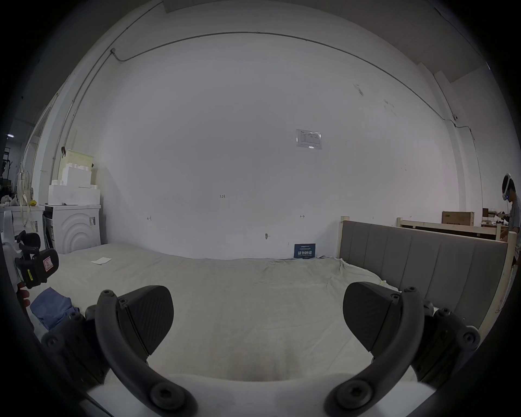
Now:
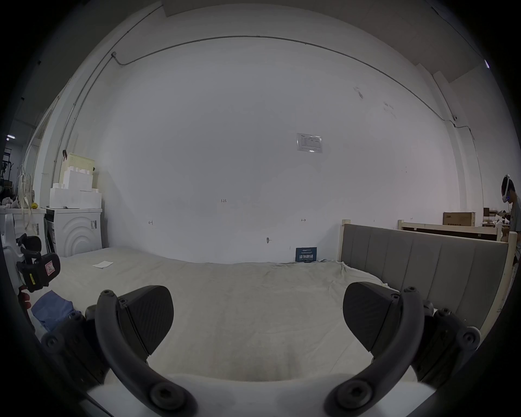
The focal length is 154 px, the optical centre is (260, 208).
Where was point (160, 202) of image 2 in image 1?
[158, 197]
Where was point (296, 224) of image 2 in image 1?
[294, 220]
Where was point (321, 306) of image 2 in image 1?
[320, 302]
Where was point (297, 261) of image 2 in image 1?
[296, 257]
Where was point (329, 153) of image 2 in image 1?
[329, 150]
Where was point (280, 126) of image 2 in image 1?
[279, 122]
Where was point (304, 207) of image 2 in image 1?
[303, 203]
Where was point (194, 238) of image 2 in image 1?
[192, 234]
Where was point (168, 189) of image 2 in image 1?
[166, 185]
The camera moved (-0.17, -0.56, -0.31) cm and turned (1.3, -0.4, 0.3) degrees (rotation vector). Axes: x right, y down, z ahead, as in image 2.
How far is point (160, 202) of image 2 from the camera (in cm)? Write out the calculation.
Match in image 1: (158, 197)
Lens distortion: too large to triangulate
Estimated depth ~ 108.3 cm
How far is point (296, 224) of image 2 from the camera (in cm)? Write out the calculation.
Match in image 1: (294, 220)
Lens distortion: small
Without the rotation = (294, 220) rotated by (-1.3, 0.4, -0.3) degrees = (295, 223)
Disparity in x = 295 - 296 = -1 px, too small to triangulate
Estimated depth ~ 114.4 cm
